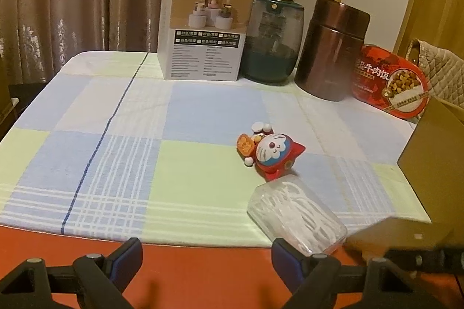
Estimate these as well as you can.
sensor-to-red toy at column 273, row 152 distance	278 mm
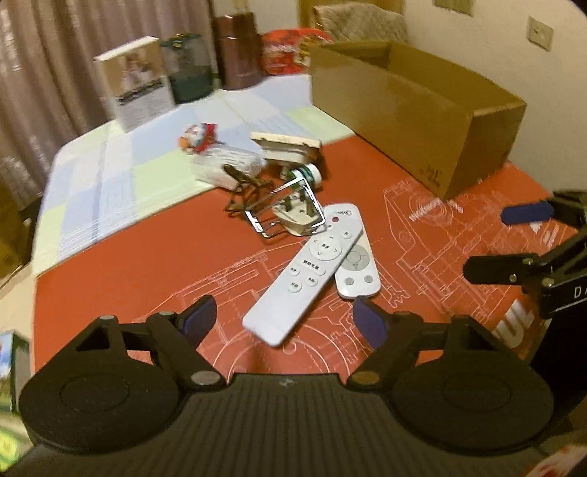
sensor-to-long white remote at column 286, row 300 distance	228 mm
